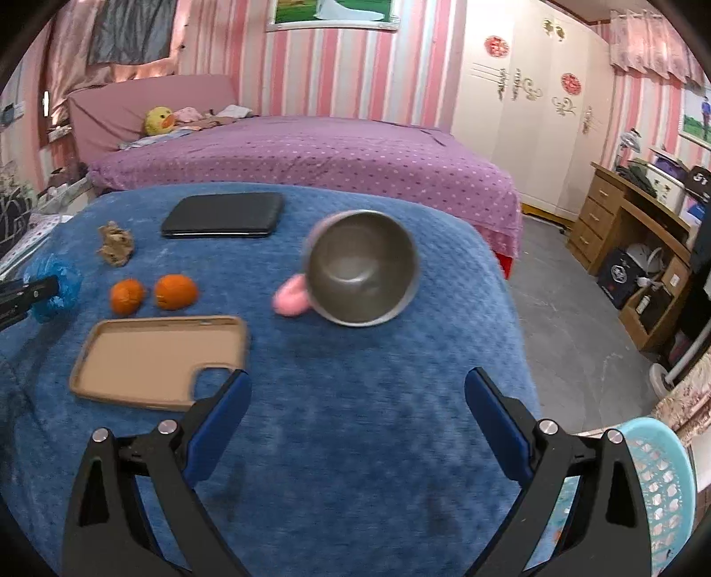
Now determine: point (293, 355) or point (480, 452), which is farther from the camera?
point (293, 355)

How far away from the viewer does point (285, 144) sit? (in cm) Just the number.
86.3

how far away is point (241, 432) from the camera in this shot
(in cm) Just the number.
12.9

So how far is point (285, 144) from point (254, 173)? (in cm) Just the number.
15.2

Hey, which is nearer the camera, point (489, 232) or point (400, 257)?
point (400, 257)

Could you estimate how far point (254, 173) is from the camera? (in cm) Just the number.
86.1

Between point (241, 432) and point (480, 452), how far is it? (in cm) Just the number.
13.6

